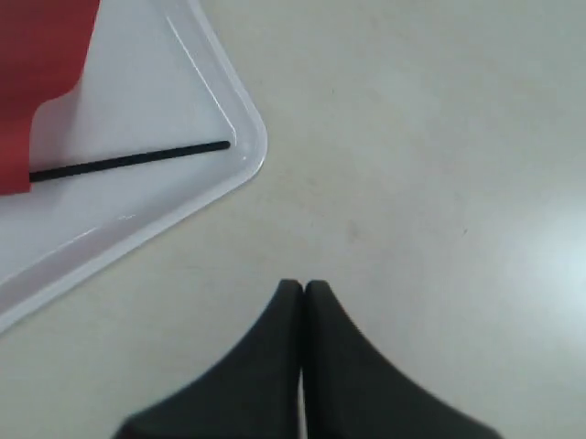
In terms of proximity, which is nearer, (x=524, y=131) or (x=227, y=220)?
(x=227, y=220)

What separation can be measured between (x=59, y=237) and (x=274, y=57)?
19.0cm

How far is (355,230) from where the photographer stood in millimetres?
346

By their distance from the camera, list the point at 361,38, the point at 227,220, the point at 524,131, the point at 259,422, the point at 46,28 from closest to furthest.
1. the point at 259,422
2. the point at 46,28
3. the point at 227,220
4. the point at 361,38
5. the point at 524,131

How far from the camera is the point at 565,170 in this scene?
0.46m

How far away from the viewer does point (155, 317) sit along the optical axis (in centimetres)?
27.5

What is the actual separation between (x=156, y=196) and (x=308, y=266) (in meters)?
0.12

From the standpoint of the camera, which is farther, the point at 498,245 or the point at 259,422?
the point at 498,245

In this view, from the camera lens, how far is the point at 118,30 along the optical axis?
0.940 feet

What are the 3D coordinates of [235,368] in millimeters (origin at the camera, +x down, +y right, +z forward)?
(27, -9, 74)

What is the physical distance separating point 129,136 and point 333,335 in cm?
23.3

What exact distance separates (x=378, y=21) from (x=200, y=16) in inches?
6.20

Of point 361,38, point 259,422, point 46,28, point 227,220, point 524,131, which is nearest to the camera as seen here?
point 259,422

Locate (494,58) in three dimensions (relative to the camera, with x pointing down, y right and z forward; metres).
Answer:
(-0.138, 0.197, 0.442)

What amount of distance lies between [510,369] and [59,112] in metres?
0.40

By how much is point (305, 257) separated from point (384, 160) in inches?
4.23

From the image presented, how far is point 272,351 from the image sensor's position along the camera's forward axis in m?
0.08

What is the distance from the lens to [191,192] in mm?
292

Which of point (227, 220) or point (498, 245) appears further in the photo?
point (498, 245)

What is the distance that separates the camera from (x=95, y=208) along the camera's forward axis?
0.27 m

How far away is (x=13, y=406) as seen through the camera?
0.24 metres

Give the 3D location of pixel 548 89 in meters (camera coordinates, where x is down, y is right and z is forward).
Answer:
(-0.116, 0.266, 0.472)

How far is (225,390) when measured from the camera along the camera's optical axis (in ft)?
0.22
